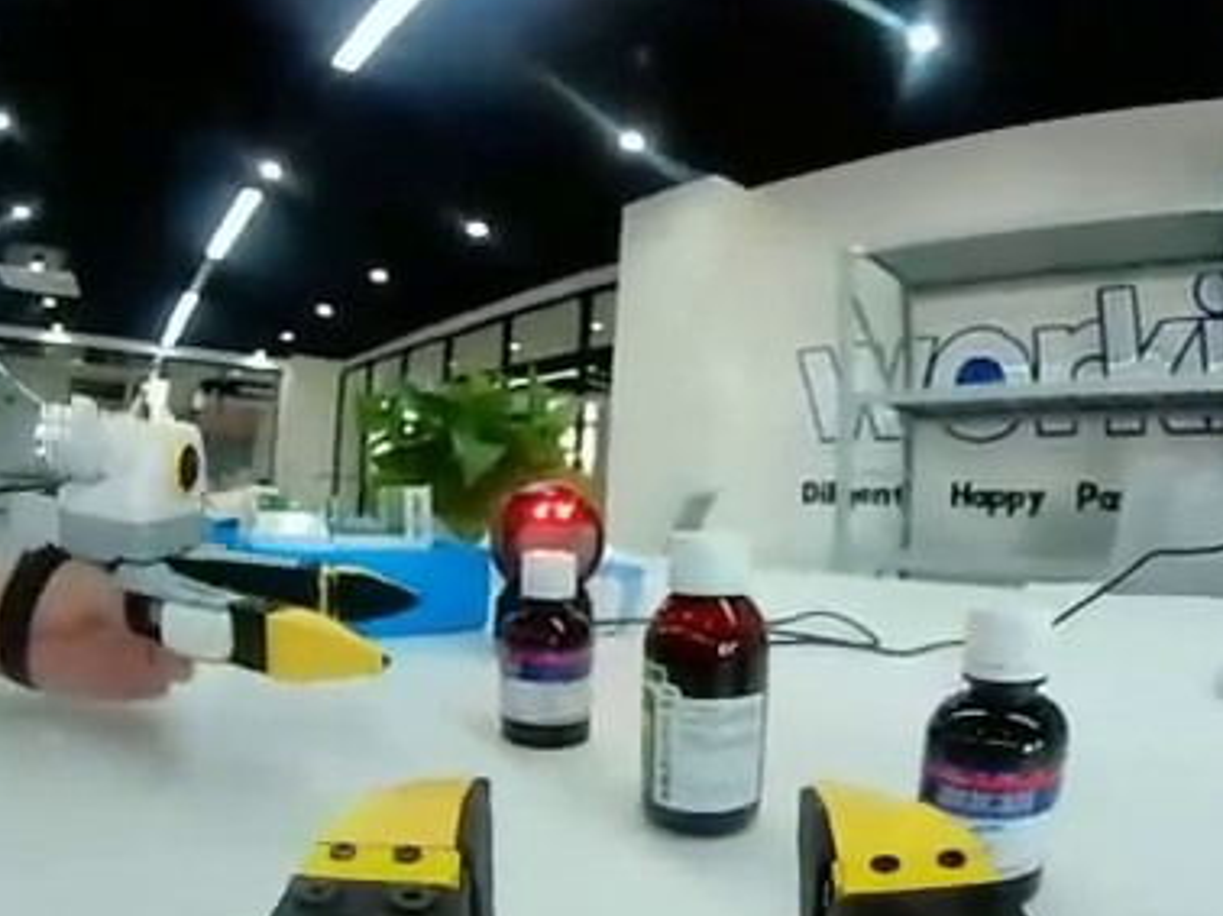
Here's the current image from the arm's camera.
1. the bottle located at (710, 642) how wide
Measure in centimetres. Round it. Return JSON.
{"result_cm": 4}
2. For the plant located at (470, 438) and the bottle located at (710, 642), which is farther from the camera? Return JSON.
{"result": "plant"}
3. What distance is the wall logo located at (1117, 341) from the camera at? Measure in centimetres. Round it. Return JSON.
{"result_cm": 217}
